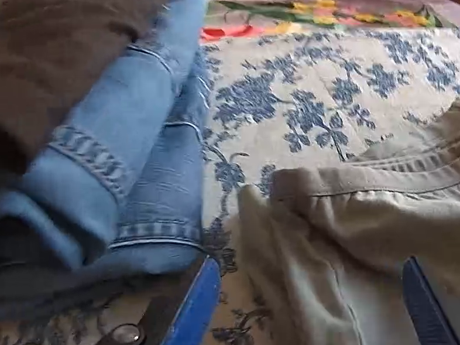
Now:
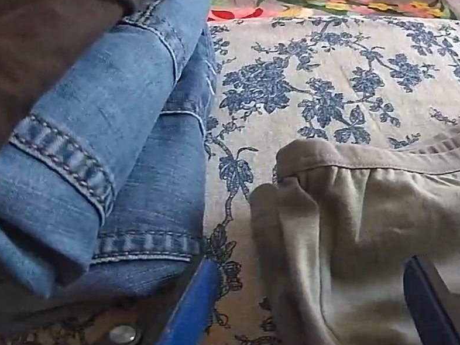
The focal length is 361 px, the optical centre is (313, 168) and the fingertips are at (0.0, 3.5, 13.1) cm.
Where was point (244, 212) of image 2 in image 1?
[238, 207]
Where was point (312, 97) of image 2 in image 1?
[296, 107]
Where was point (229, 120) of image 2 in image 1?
[222, 130]
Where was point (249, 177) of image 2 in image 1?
[241, 178]
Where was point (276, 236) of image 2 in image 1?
[269, 236]
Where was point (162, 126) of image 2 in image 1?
[165, 135]
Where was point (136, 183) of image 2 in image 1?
[145, 181]
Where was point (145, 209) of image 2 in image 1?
[154, 202]
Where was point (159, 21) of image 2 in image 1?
[159, 46]
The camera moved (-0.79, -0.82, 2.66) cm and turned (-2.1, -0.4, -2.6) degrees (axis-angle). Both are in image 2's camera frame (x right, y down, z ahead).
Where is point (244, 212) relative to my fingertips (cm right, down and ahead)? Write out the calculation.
In image 1: (238, 207)
Lens distortion: small
Without the rotation = (238, 207) rotated by (2.1, 0.4, 2.6) degrees = (239, 190)
Disparity in y = 190 - 212 = -22 px
Pixels from centre = 190 - 168 = 22 px
Depth = (focal length * move down - pixels from centre * move ahead) / disparity = (361 * (-0.82) - 22 * 2.66) / (-22) = (-296.02 - 58.52) / (-22) = -354.54 / (-22) = 16.1 cm
Right of the camera = (x - centre x) * depth / focal length = (244 - 313) * 16.1 / 361 = -3.1 cm
Down from the camera = (y - centre y) * depth / focal length = (212 - 168) * 16.1 / 361 = 2.0 cm
From the fingertips = (right, down, depth) - fingertips = (-3.1, 2.0, 16.1) - (0.0, 3.5, 13.1) = (-3.1, -1.5, 3.0) cm
Between the fingers? no
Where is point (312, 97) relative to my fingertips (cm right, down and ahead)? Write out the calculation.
In image 1: (296, 107)
Lens distortion: too large to triangulate
Depth: about 23.2 cm
Right of the camera = (x - centre x) * depth / focal length = (312 - 313) * 23.2 / 361 = -0.1 cm
Down from the camera = (y - centre y) * depth / focal length = (97 - 168) * 23.2 / 361 = -4.6 cm
From the fingertips = (right, down, depth) - fingertips = (-0.1, -4.6, 23.2) - (0.0, 3.5, 13.1) = (-0.1, -8.1, 10.1) cm
Between the fingers? no
